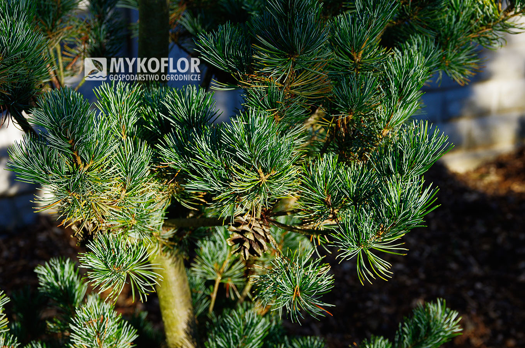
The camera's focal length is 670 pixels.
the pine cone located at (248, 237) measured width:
4.5 cm
